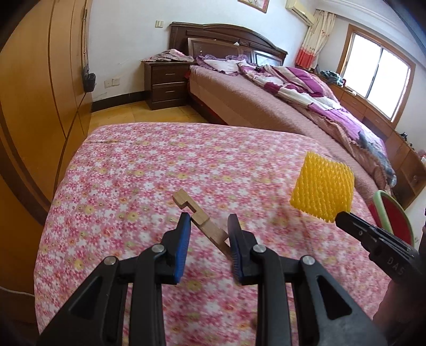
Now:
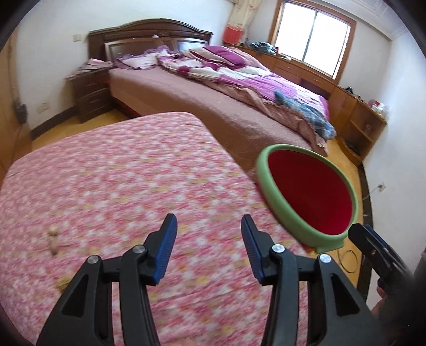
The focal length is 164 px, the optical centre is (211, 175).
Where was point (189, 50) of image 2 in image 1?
[272, 67]
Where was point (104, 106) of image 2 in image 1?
[179, 99]
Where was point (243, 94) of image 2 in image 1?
[332, 129]
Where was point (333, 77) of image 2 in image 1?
[391, 120]
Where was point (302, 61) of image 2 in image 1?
[366, 98]
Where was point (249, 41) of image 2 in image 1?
[320, 68]
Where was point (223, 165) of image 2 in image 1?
[359, 201]
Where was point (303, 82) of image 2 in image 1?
[365, 120]
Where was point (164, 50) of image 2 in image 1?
[244, 59]
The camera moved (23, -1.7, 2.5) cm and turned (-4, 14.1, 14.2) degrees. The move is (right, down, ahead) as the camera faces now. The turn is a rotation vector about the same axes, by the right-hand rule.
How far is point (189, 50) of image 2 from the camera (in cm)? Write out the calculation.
Match in image 1: (272, 67)
Lens distortion: too large to triangulate
Estimated depth ≈ 140.4 cm
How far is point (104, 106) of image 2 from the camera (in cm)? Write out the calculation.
Match in image 1: (179, 99)
Lens distortion: too large to triangulate
Estimated depth ≈ 136.3 cm
